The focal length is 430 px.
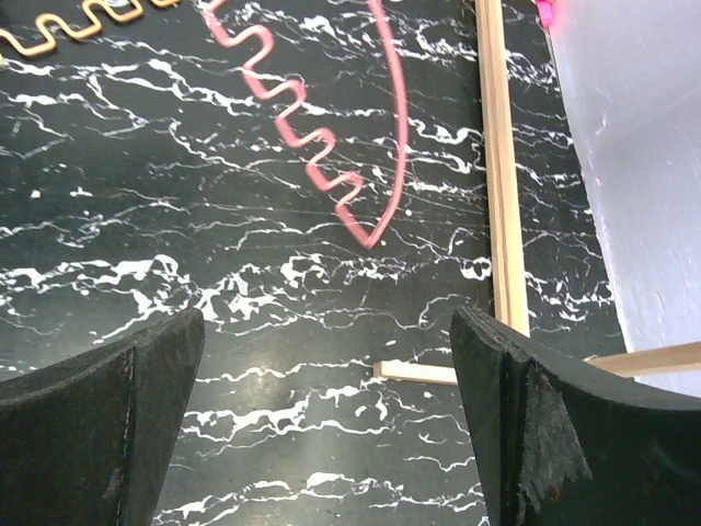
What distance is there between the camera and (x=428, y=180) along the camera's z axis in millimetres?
487

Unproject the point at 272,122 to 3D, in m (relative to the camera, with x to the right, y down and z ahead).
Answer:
(-0.084, -0.153, 0.454)

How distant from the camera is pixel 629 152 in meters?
0.518

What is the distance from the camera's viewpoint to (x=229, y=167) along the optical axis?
0.424 metres

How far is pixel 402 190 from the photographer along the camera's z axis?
47.3cm

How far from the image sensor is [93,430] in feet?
0.272

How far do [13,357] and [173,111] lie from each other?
25.9 cm

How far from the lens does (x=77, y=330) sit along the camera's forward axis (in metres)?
0.342

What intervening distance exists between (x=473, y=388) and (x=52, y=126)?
0.438 metres

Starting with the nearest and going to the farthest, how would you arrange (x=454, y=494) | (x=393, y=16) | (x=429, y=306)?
(x=454, y=494) → (x=429, y=306) → (x=393, y=16)

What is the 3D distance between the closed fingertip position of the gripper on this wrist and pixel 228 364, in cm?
24.6

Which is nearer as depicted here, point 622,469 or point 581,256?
point 622,469

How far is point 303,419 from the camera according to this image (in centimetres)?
36.8

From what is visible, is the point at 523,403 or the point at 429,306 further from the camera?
the point at 429,306

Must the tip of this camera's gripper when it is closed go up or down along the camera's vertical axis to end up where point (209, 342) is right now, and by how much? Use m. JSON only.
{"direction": "down", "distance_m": 0.048}

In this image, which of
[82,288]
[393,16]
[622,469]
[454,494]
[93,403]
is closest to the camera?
[622,469]

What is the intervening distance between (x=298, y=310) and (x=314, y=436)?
0.362ft

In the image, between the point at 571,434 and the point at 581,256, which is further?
the point at 581,256

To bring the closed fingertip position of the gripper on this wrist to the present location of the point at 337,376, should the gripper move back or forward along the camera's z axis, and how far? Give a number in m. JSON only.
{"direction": "forward", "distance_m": 0.239}

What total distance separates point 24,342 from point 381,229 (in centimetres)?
32.3

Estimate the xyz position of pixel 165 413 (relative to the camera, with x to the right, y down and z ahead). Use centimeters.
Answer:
(-5.0, 4.0, 11.6)

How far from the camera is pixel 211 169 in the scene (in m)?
0.418

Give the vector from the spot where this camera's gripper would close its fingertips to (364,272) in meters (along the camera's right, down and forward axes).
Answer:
(0.021, -0.012, 0.279)

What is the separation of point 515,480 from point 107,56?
1.654ft

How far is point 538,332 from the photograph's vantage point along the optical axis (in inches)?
18.23

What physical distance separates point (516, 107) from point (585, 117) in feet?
0.327

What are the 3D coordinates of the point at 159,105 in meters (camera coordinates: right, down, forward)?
(-0.191, -0.160, 0.425)
